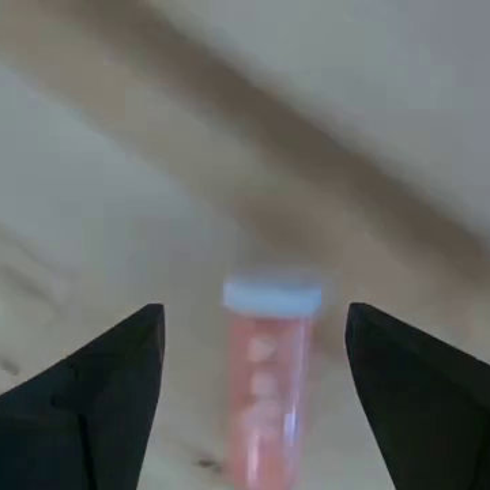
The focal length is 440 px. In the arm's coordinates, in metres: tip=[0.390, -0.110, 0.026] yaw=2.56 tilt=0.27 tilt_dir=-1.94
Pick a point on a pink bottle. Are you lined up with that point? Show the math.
Pink bottle: pixel (271, 301)
Spot straight below the gripper: (257, 292)
Offset right in the image ≈ 0.005 m
Offset up in the image ≈ -0.003 m
Image right, in the arm's axes = (cos(yaw), sin(yaw)) = (cos(2.56), sin(2.56)) = (-0.836, 0.549)
Image up, in the arm's axes = (-sin(yaw), cos(yaw)) = (-0.549, -0.836)
Move = offset right × image right + offset up × image up = 0.005 × (-0.836, 0.549) + (-0.003) × (-0.549, -0.836) = (-0.003, 0.005) m
Goal = tip + move = (0.390, -0.110) + (-0.003, 0.005) = (0.387, -0.105) m
Length of the move = √((-0.003)² + 0.005²) = 0.006 m
Lined up (within 0.02 m)? 0.006 < 0.02, so yes
